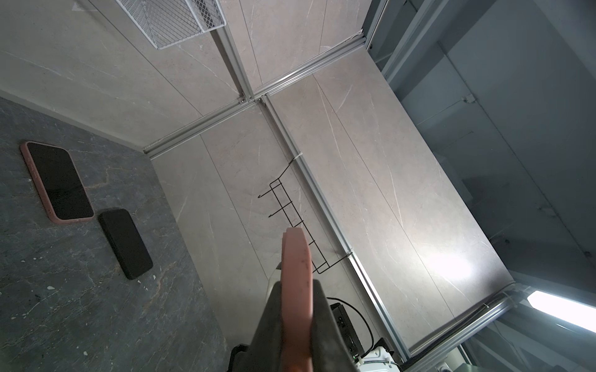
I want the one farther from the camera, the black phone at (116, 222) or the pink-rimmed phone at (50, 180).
The black phone sits farther back.
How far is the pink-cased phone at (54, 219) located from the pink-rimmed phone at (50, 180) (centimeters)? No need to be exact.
My estimate is 7 centimeters.
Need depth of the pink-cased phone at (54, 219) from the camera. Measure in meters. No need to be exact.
That's 0.35 meters.
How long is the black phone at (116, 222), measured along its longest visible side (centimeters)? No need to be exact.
My estimate is 15 centimeters.
